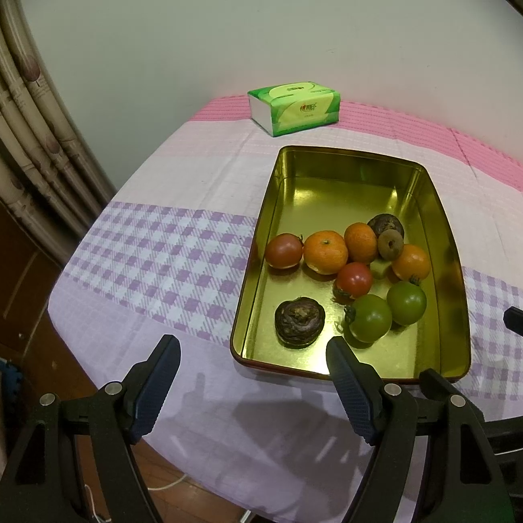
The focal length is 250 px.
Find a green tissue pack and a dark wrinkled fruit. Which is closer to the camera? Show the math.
Green tissue pack: pixel (289, 108), depth ~ 31.3 cm
Dark wrinkled fruit: pixel (298, 318), depth ~ 17.5 cm
Depths: 17.5 < 31.3
Answer: dark wrinkled fruit
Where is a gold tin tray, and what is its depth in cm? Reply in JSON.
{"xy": [318, 188], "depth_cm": 27.2}
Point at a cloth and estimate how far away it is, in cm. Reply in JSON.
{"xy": [160, 266], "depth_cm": 25.0}
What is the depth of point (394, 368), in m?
0.165
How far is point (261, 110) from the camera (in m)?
0.340
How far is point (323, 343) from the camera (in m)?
0.186
